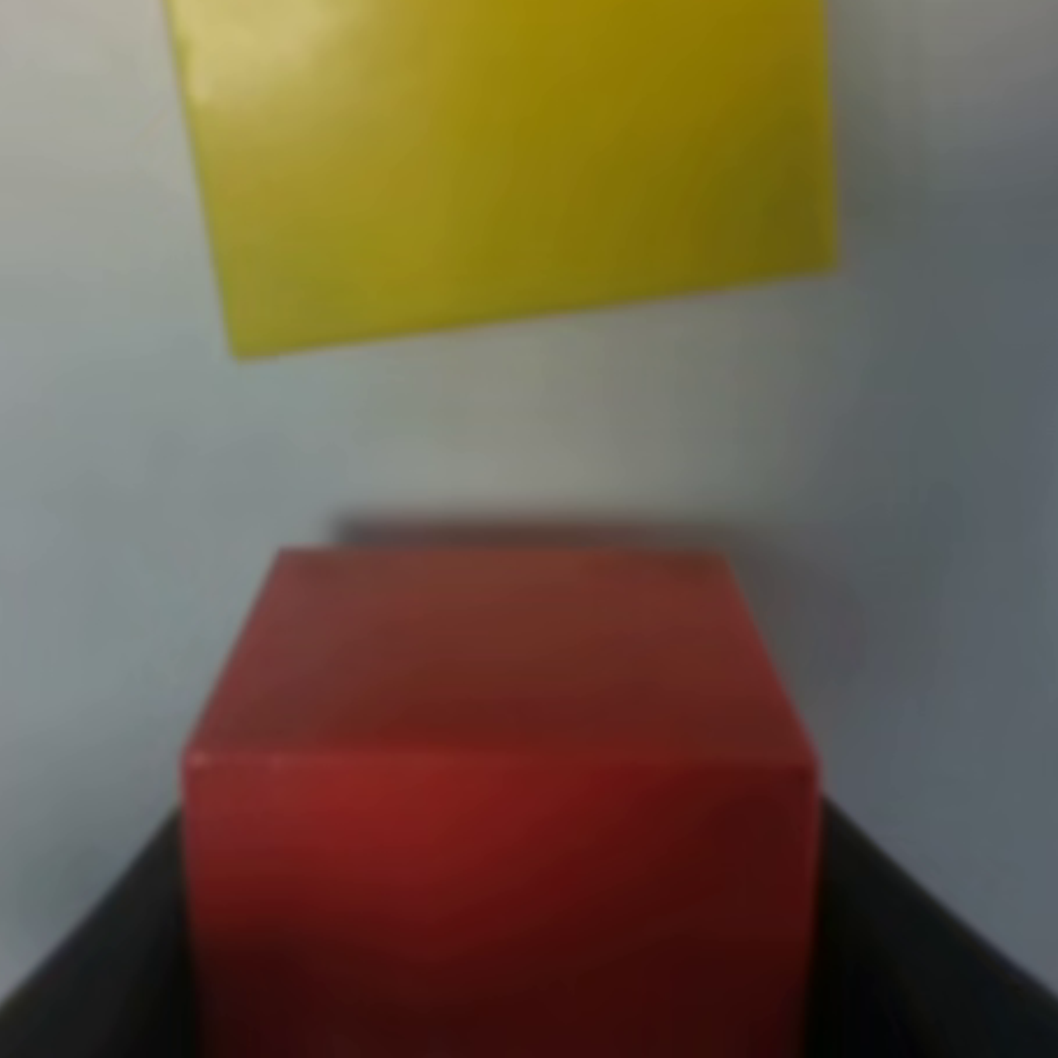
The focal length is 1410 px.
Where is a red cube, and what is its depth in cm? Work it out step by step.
Location: (498, 782)
Edges: (184, 804), (817, 804)
Size in pixels = 817 - 184 = 633 px
Actual size ≈ 4.6 cm
Depth = focal length * actual size / size in pixels = 1410 * 4.6 / 633 = 10.2 cm
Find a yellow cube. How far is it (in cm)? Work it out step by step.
Location: (498, 133)
Edges: (193, 153), (832, 115)
Size in pixels = sqrt((832 - 193)^2 + (153 - 115)^2) = 640 px
Actual size ≈ 4.3 cm
Depth = focal length * actual size / size in pixels = 1410 * 4.3 / 640 = 9.5 cm
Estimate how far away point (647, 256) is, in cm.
9.9
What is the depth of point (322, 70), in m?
0.096
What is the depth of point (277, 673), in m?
0.112
